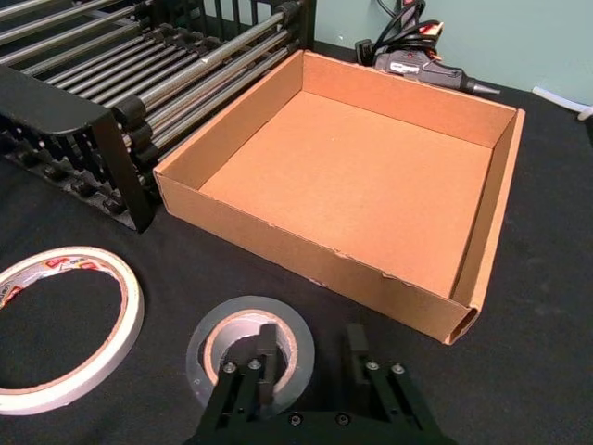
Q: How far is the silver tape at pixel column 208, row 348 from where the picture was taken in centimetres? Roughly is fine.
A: Close to 18 centimeters.
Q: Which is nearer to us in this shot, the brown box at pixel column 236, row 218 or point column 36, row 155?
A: Looks like the brown box at pixel column 236, row 218.
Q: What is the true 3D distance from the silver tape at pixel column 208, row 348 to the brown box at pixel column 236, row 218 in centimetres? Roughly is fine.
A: Roughly 7 centimeters.
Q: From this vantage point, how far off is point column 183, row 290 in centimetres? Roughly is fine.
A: Approximately 22 centimeters.
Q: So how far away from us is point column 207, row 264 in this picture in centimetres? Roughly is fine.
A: 23 centimeters, roughly.
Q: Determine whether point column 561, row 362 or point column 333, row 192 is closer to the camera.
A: Point column 561, row 362 is nearer the lens.
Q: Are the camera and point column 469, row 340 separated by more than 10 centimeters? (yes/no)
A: yes
